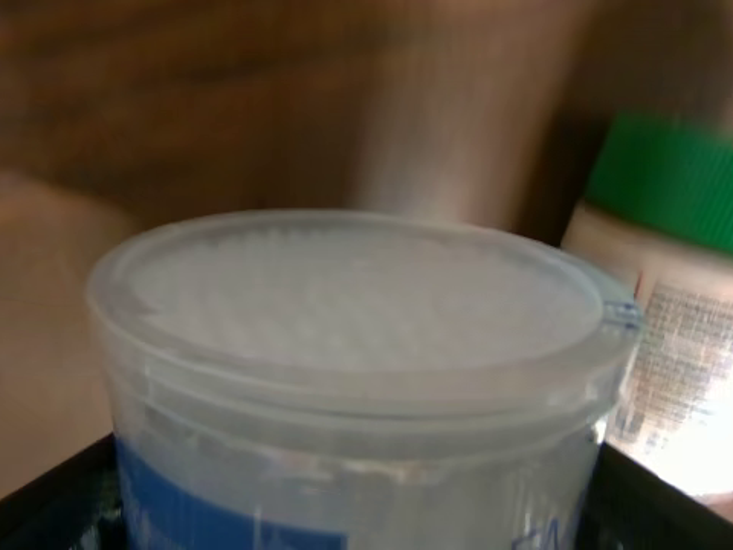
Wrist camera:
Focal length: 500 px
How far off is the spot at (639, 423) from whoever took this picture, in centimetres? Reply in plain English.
11.8 centimetres from the camera.
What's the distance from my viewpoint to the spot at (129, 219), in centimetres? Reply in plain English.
It's 13.3 centimetres away.
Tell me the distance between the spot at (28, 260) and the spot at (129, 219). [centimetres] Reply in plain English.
I get 3.0 centimetres.
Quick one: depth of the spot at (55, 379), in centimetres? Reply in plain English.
Close to 14.8 centimetres.
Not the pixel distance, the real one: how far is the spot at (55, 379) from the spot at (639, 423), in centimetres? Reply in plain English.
Best guess: 16.2 centimetres.
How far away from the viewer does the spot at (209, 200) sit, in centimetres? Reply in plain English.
13.6 centimetres, roughly.
